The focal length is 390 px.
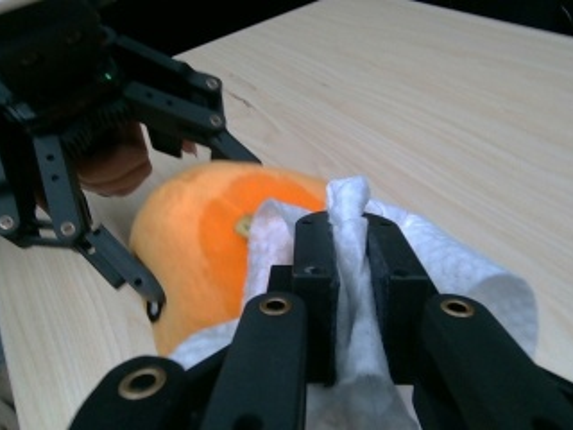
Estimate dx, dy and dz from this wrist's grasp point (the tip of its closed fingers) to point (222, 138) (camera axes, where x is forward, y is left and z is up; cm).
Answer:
(7.6, 4.4, 4.3)

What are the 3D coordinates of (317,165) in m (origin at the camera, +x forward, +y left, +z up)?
(0.323, -0.026, 0.041)

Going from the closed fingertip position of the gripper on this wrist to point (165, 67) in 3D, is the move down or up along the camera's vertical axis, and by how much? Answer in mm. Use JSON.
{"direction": "up", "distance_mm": 78}

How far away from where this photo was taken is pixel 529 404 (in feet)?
0.15

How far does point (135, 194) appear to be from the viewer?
1.085 feet

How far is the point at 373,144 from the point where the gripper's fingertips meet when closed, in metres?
0.24

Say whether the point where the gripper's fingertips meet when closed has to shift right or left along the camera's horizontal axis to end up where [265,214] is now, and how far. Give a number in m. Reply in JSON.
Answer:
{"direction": "left", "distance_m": 0.020}

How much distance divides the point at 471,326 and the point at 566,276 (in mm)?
208

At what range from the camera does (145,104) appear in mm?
183

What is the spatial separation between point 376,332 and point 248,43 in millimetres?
525

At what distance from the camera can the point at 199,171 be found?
0.17 metres

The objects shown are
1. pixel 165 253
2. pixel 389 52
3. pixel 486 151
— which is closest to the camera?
pixel 165 253

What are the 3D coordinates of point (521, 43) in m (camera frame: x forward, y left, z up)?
(0.431, -0.270, 0.196)

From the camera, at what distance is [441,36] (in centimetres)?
47.1

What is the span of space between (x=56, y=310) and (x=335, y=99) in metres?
0.30

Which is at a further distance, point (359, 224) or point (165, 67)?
point (165, 67)

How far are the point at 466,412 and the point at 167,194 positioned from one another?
0.14 m

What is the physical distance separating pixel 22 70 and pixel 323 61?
361 millimetres

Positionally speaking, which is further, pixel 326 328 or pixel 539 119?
pixel 539 119

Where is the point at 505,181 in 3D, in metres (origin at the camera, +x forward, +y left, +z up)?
(0.280, -0.163, 0.025)

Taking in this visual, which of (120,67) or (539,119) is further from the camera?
(539,119)

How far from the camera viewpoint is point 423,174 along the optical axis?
0.30 m

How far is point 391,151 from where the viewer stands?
32.4cm

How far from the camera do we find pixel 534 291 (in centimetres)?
21.5

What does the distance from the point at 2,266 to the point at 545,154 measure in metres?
0.42

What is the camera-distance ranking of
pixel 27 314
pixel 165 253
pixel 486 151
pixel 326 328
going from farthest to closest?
pixel 486 151, pixel 27 314, pixel 165 253, pixel 326 328

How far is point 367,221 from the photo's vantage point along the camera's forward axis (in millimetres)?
104
